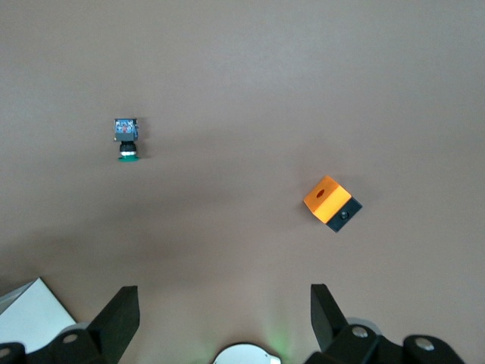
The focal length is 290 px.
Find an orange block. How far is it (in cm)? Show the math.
Pixel: (329, 196)
Edge pixels: (313, 213), (339, 185)
Apparent size = sqrt((339 - 313)**2 + (213 - 185)**2) = 38 px
Real size ~ 7.1 cm
Distance = focal length * real size / apparent size = 290 * 7.1 / 38 = 54.2 cm
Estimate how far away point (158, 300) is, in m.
0.665
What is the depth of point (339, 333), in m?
0.111
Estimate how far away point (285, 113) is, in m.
0.562
